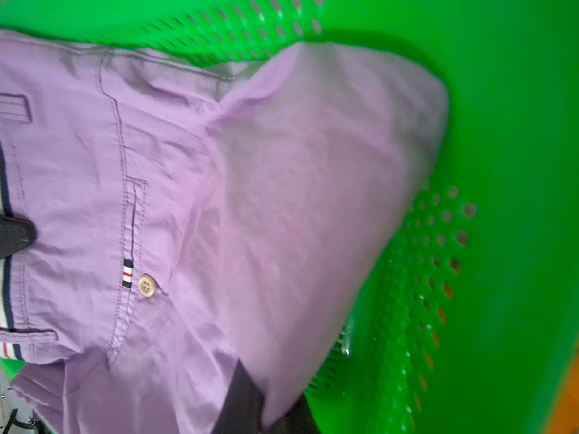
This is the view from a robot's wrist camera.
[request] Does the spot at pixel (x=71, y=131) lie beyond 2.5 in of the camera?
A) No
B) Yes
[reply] B
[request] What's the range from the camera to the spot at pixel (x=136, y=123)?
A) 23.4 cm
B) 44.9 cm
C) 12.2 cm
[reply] C
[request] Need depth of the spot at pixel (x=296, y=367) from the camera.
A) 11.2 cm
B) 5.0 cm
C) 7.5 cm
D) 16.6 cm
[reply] C
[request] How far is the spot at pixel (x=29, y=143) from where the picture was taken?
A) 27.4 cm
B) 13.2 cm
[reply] B
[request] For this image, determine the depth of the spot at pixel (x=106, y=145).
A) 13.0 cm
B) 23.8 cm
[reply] A
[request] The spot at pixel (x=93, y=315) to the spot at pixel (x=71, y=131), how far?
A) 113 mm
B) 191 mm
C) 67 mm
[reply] A
